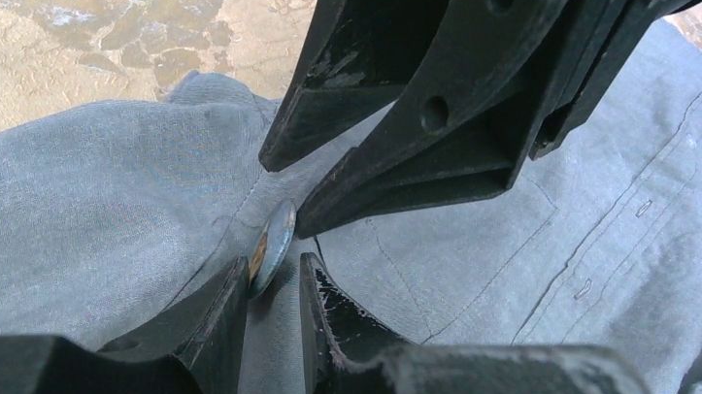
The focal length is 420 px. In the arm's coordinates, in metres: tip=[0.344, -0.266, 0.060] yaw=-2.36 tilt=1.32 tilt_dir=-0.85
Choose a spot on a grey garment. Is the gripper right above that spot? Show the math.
Grey garment: at (62, 224)
Where the gripper would land: (272, 265)
Error right in the picture: about -0.076 m
Error up in the picture: about 0.012 m
Picture right, in the arm's axes = (cos(yaw), sin(yaw)) = (cos(-2.36), sin(-2.36)) = (-0.710, -0.704)
Picture up, in the arm's axes = (-sin(yaw), cos(yaw)) = (0.704, -0.710)
Move = error right * picture right + error up * picture up = -0.076 * (-0.710, -0.704) + 0.012 * (0.704, -0.710) = (0.062, 0.045) m
New position = tip + move = (0.344, -0.266) + (0.062, 0.045) = (0.406, -0.221) m
Length of the move = sqrt(0.062^2 + 0.045^2) = 0.077 m
Lined up (within 0.02 m)? 0.077 >= 0.02, so no
